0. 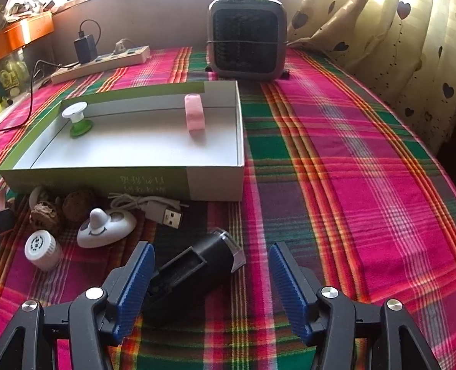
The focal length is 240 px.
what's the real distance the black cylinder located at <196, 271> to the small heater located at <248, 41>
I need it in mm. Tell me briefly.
Best guess: 306 millimeters.

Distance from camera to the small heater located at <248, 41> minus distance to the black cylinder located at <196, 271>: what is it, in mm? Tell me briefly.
By about 172 millimeters.

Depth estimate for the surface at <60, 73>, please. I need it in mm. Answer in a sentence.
The depth is 417 millimeters.

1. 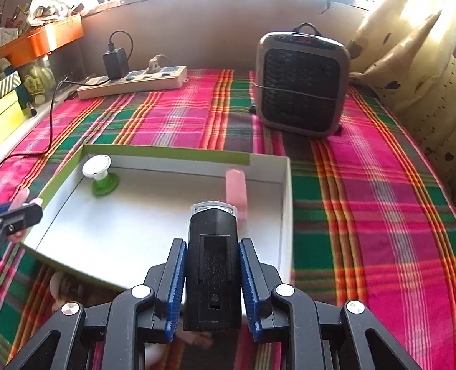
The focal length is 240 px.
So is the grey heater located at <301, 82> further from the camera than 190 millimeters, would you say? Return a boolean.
true

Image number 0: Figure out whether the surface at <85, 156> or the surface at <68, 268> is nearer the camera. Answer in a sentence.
I'd say the surface at <68, 268>.

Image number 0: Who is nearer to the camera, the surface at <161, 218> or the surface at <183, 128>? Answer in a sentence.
That would be the surface at <161, 218>.

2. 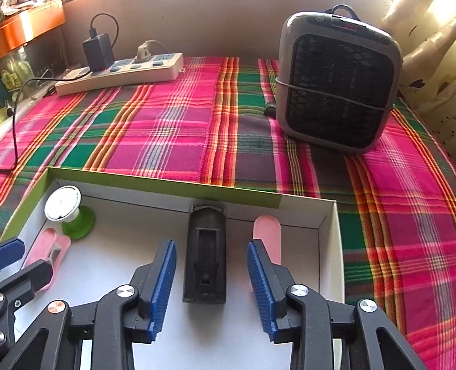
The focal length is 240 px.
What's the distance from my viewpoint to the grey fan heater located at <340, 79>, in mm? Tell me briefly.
175 millimeters from the camera.

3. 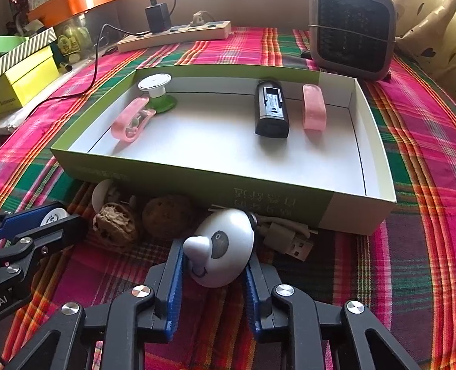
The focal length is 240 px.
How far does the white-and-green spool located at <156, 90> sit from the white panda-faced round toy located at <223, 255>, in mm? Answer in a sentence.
It comes to 182 millimeters.

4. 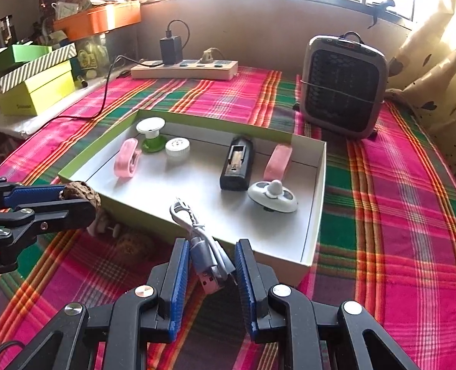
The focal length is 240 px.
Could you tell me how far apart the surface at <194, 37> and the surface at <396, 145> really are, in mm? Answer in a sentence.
My estimate is 591 millimeters.

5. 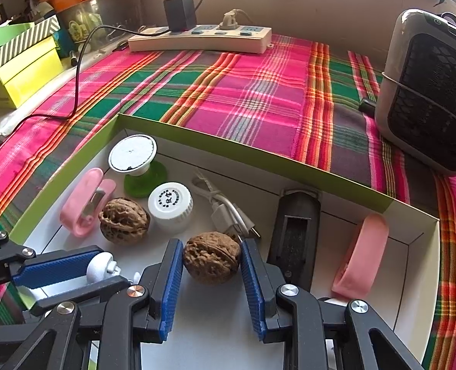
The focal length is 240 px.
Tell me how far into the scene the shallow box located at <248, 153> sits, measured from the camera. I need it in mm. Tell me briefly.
139 millimeters from the camera.

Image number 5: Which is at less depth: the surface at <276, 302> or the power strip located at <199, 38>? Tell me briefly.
Going with the surface at <276, 302>.

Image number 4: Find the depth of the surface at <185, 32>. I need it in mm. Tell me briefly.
About 586 millimeters.

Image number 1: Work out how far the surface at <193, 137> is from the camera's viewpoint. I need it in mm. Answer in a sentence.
I'd say 308 millimeters.

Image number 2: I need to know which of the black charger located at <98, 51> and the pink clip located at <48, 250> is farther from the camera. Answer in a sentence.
That would be the black charger.

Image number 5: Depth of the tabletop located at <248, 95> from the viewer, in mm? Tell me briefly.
234 millimeters.

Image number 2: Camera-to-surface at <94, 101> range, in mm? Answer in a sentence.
I'd say 320 millimeters.

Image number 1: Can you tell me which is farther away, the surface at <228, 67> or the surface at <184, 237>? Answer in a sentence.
It's the surface at <228, 67>.

